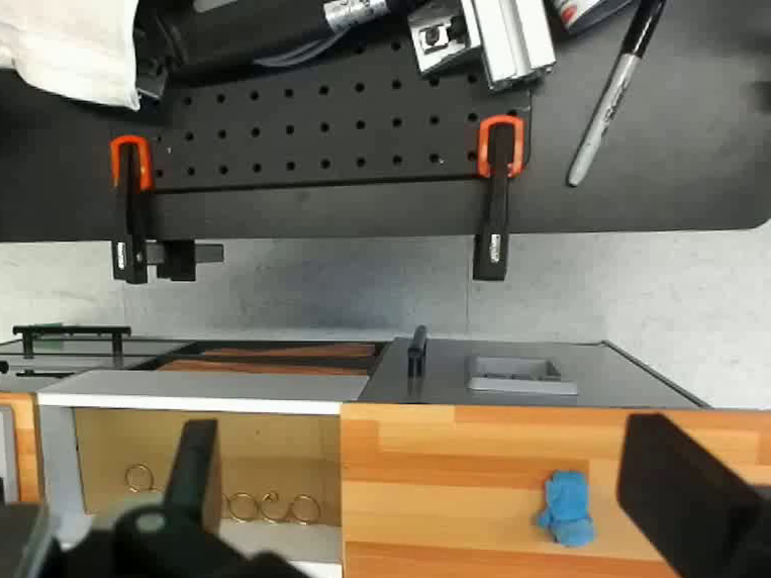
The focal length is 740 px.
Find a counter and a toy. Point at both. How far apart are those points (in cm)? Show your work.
Counter: at (434, 506), depth ≈ 70.8 cm
Toy: at (568, 508), depth ≈ 64.7 cm
Difference across the image ≈ 10.7 cm
Depth difference = 70.8 - 64.7 = 6.1 cm
Distance = sqrt(difference across the image^2 + depth difference^2) = sqrt(10.7^2 + 6.1^2) = 12.3 cm
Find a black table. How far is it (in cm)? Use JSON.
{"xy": [344, 206], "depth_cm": 70.7}
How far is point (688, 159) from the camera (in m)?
0.631
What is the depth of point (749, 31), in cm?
60.6
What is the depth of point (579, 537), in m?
0.642
